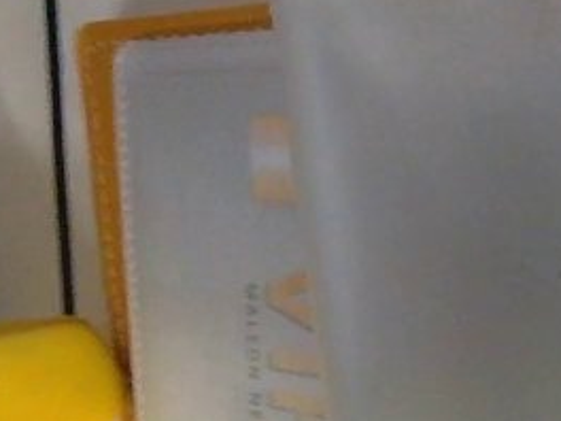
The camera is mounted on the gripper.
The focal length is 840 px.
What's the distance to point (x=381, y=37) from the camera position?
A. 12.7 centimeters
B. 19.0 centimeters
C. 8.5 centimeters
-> C. 8.5 centimeters
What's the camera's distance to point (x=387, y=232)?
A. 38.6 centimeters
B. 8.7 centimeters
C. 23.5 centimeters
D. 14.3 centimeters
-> B. 8.7 centimeters
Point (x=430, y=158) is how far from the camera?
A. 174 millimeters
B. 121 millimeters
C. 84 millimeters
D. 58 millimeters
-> C. 84 millimeters
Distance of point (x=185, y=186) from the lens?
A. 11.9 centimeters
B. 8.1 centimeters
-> A. 11.9 centimeters
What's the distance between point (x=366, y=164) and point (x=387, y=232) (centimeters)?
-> 0.7 centimeters
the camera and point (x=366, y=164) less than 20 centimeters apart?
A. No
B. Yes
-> B. Yes
